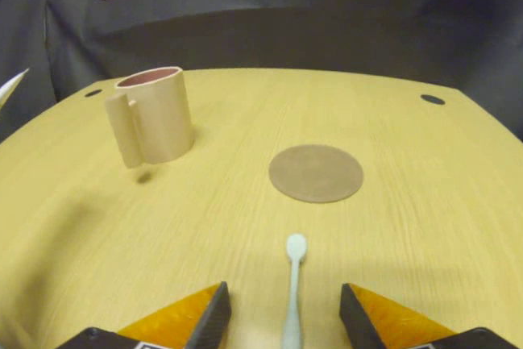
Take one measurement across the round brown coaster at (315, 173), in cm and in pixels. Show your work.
True span ≈ 9.1 cm
Edges: (268, 174), (363, 174)
Span in pixels = 363 - 268 = 95 px
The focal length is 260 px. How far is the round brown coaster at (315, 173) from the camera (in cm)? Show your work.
Distance = focal length × true span / span in pixels = 260 × 9.1 / 95 = 24.9 cm
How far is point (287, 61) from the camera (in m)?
0.59
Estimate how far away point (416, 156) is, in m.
0.28
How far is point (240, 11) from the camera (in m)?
0.50
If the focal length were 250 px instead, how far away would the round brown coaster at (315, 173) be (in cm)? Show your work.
Distance = focal length × true span / span in pixels = 250 × 9.1 / 95 = 23.9 cm
